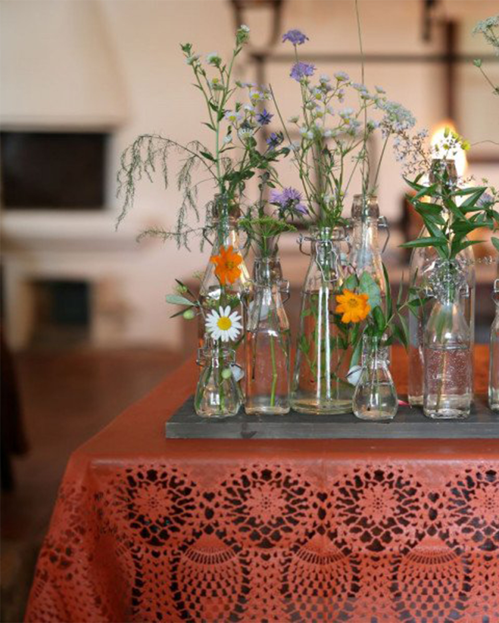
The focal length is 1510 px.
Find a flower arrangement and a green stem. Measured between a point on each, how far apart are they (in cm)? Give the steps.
Flower arrangement: at (212, 158), depth ~ 160.3 cm
Green stem: at (273, 373), depth ~ 162.5 cm
Difference in the image plane ~ 23.9 cm
Depth difference = 162.5 - 160.3 = 2.2 cm
Distance = sqrt(difference in the image plane**2 + depth difference**2) = sqrt(23.9**2 + 2.2**2) = 24.0 cm
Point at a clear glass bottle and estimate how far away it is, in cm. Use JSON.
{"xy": [421, 283], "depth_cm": 165.4}
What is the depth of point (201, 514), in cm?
155.0
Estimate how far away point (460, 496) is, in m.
1.543
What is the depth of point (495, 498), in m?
1.523
